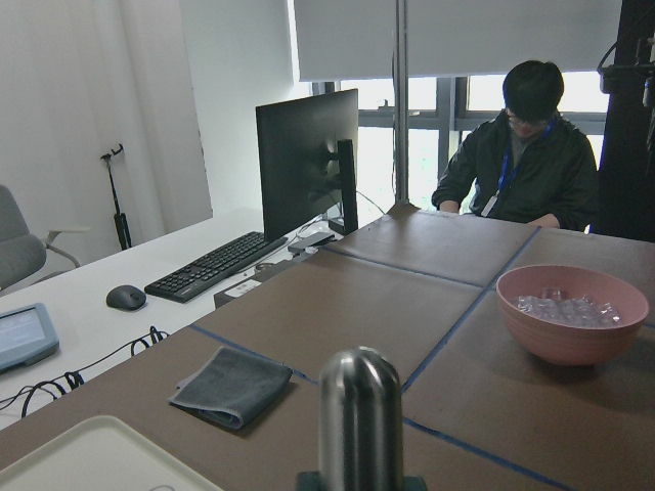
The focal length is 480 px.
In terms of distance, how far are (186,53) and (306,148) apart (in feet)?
4.291

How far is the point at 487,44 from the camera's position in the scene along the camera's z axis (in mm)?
2128

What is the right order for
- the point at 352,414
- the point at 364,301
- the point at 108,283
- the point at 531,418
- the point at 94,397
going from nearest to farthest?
the point at 352,414 < the point at 531,418 < the point at 94,397 < the point at 364,301 < the point at 108,283

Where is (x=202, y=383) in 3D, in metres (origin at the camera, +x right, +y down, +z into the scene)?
(-0.180, 0.193, 0.682)

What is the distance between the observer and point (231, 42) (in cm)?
237.1

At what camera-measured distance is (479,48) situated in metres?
2.152

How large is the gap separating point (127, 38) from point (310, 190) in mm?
1668

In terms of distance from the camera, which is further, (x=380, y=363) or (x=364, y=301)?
(x=364, y=301)

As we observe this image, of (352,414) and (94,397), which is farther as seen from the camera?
(94,397)

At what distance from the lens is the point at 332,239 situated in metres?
1.443

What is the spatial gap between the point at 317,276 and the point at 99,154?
201.4 centimetres

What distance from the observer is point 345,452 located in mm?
118

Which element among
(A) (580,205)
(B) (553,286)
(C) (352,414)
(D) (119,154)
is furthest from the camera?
(D) (119,154)

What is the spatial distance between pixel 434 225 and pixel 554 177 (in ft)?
2.116

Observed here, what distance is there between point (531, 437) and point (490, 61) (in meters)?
1.971

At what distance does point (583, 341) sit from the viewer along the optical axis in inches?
24.05

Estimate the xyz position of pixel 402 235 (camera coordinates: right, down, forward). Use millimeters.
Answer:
(189, -32, 1206)

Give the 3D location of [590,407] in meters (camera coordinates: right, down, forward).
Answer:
(0.334, 0.203, 0.605)

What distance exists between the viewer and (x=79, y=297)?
3.908 feet

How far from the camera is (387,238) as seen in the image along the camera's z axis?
1.196m

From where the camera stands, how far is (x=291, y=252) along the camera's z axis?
54.37 inches

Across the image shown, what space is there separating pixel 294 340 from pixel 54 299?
740 millimetres
